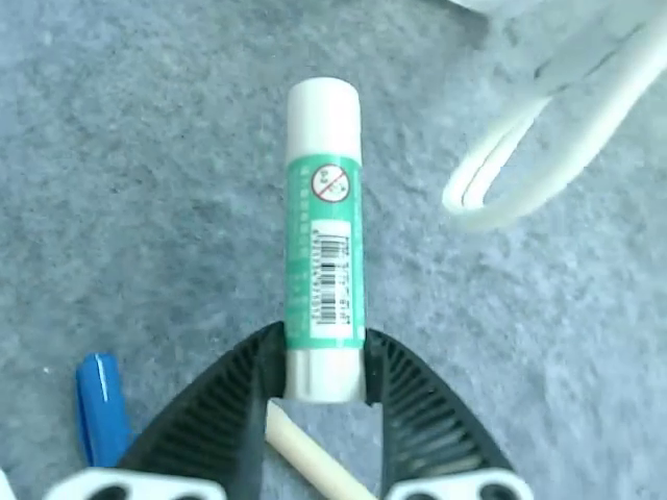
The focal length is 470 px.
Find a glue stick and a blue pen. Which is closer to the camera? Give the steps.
Glue stick: pixel (325, 323), depth ≈ 11.7 cm
Blue pen: pixel (102, 422), depth ≈ 15.1 cm
Comparison: 11.7 < 15.1
Closer to the camera: glue stick
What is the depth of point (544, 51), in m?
0.220
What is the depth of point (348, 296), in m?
0.120
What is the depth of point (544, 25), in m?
0.223
